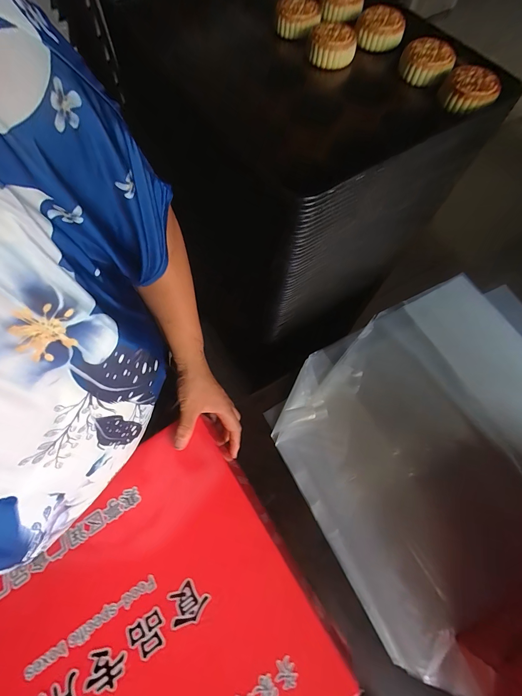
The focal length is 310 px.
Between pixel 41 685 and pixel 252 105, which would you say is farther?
pixel 252 105

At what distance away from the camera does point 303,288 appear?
557 millimetres

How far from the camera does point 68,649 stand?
1.091 feet

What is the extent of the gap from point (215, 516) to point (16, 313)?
436 mm

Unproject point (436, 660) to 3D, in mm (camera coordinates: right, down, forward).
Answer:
(245, 436, 434)

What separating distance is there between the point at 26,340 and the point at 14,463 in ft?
0.351

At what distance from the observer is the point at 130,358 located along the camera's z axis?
268 millimetres

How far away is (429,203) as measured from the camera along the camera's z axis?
22.24 inches

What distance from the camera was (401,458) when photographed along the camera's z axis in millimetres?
535

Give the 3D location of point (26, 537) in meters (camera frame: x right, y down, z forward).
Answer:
(-0.211, 0.171, 0.282)

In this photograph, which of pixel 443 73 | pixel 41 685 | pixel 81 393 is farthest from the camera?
pixel 443 73

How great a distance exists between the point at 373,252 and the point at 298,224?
0.941ft

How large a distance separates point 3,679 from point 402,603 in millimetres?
522

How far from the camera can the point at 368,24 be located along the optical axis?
0.512 metres

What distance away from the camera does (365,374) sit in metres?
0.591

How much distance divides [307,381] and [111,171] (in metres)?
0.462

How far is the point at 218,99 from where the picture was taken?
1.845 feet

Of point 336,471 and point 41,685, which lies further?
point 336,471

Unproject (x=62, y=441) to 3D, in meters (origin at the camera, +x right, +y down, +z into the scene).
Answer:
(-0.160, 0.075, 0.251)

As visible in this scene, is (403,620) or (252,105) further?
(252,105)

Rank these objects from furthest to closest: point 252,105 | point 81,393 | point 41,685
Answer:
point 252,105
point 41,685
point 81,393

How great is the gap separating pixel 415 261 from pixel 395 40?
19.46 inches

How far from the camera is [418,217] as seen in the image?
0.598m
